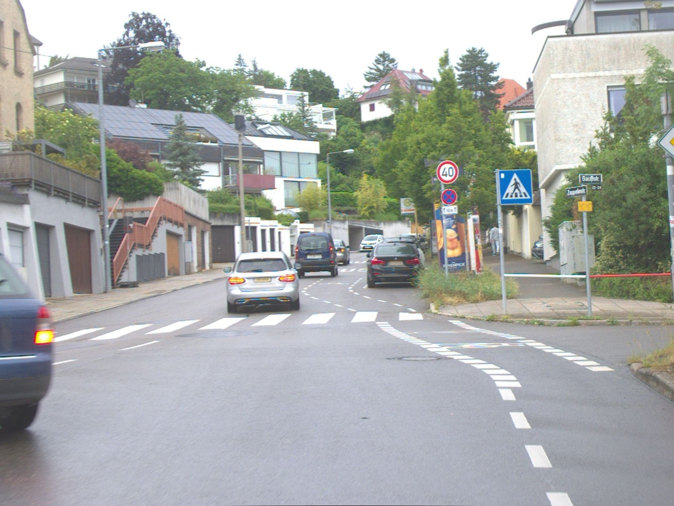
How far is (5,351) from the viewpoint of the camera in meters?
9.66

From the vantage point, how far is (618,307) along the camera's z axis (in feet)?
103

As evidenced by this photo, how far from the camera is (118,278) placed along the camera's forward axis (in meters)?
51.2

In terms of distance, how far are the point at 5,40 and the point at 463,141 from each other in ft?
77.9

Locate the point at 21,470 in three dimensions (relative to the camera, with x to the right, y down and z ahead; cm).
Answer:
(-204, 140, 936)

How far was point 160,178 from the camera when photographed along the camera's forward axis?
69295 millimetres

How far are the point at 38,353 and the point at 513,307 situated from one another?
23.5 metres

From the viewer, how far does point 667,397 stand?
1389 cm

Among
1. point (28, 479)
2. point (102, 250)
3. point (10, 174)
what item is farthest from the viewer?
point (102, 250)

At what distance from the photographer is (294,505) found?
26.9ft

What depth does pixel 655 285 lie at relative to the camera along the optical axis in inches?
1309

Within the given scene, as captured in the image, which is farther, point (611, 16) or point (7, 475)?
point (611, 16)

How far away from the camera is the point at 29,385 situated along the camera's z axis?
970cm

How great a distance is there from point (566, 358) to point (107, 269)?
34.8m

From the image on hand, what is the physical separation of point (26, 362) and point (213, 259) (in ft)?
211

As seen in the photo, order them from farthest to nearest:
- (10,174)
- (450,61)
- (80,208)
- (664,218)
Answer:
1. (450,61)
2. (80,208)
3. (10,174)
4. (664,218)

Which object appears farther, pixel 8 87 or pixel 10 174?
pixel 8 87

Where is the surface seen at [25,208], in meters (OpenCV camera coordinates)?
(-8.94, -1.28, 41.42)

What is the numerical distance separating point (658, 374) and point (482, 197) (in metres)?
24.7

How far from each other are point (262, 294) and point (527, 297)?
6.48m

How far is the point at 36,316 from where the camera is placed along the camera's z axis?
9.79m

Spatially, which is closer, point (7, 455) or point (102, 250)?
point (7, 455)

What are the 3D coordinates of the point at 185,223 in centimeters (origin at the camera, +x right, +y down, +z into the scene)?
(-695, -135, 6645)
